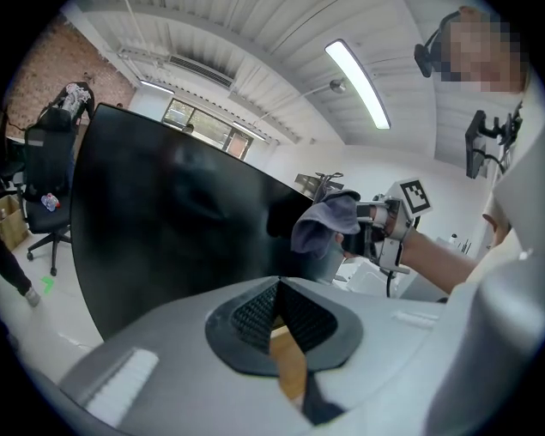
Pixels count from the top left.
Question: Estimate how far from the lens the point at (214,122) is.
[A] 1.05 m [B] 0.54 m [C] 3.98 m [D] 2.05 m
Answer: C

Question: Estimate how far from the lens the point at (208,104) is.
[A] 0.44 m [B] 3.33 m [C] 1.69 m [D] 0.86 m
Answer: B

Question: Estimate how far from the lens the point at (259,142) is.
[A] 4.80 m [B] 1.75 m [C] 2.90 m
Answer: A

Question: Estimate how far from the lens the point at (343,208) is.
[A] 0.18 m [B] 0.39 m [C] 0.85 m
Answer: A

